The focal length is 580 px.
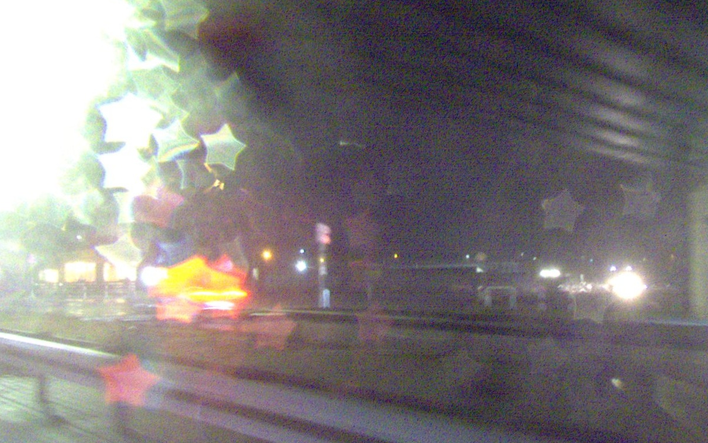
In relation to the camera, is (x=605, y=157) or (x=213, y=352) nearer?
(x=213, y=352)

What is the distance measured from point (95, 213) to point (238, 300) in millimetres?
40321

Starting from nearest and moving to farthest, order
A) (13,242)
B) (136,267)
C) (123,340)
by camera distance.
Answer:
(123,340)
(136,267)
(13,242)

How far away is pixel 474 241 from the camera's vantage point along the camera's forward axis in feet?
97.5

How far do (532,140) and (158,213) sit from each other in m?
41.3

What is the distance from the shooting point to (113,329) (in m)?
17.0

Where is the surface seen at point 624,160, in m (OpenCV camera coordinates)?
(7.99, -1.76, 16.86)

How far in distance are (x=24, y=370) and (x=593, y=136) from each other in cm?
1283

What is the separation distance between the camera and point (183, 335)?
48.5 ft

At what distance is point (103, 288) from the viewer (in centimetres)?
4831

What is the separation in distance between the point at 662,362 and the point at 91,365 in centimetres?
996

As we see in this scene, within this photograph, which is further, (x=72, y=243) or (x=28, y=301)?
(x=72, y=243)

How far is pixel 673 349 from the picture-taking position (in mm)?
6905

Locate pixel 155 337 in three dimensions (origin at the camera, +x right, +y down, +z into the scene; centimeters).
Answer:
(-479, 274, 1435)

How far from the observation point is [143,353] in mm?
10900

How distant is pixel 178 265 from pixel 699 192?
3990 cm

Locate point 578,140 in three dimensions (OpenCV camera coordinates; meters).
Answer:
(6.05, -2.12, 15.50)

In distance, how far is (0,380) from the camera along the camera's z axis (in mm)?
8066

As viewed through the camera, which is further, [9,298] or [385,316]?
[9,298]

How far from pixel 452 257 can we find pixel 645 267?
1989 inches

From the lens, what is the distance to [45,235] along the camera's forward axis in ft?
182

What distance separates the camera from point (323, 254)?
2362cm

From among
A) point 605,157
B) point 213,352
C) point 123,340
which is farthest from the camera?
point 605,157
